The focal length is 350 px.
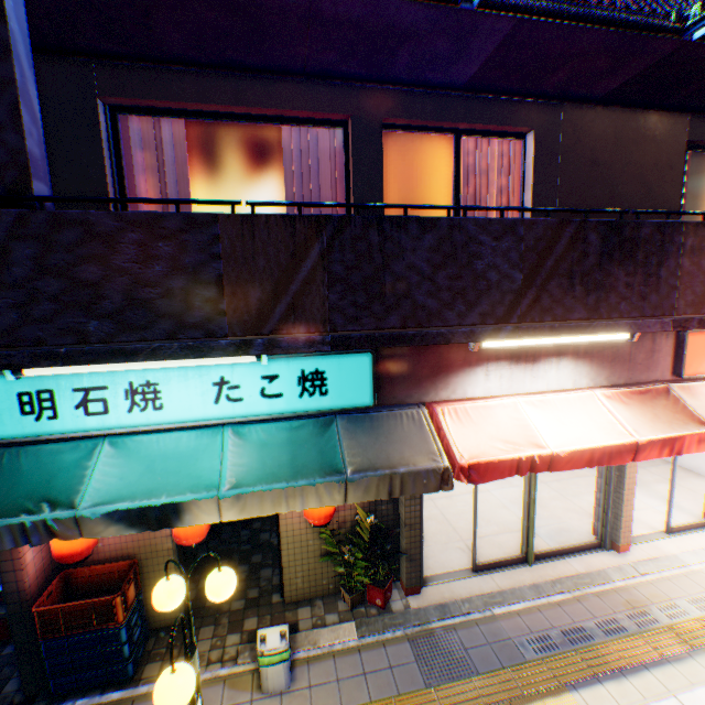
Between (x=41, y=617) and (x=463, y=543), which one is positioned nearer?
(x=41, y=617)

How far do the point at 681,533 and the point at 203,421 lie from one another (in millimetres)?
8921

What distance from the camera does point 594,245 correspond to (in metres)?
3.73

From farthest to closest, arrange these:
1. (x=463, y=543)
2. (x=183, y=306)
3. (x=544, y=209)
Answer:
(x=463, y=543)
(x=544, y=209)
(x=183, y=306)

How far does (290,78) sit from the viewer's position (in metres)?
4.12

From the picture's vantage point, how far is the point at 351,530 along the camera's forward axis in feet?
18.4

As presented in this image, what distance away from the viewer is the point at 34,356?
2857mm

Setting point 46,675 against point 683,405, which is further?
point 683,405

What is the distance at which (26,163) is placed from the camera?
2756 mm

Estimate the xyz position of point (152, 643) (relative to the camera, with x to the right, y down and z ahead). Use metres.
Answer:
(-2.80, 4.08, 4.94)

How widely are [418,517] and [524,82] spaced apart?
6.08m

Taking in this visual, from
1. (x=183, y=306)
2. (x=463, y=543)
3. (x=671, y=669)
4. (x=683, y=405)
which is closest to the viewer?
(x=183, y=306)

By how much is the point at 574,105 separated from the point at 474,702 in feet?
25.3

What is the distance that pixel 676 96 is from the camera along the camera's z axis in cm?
484

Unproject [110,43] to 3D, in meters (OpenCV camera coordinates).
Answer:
(-2.44, -3.11, 3.55)

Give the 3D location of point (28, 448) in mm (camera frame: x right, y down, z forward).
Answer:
(-3496, 1039, 3799)

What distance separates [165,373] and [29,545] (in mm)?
2733

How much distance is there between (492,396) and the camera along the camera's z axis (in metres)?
5.09

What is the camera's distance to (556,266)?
3674 mm

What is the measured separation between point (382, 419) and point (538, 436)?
201 cm

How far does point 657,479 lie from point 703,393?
4.69 meters

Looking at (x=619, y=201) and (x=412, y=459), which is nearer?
(x=412, y=459)

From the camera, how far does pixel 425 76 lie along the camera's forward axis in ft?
13.9
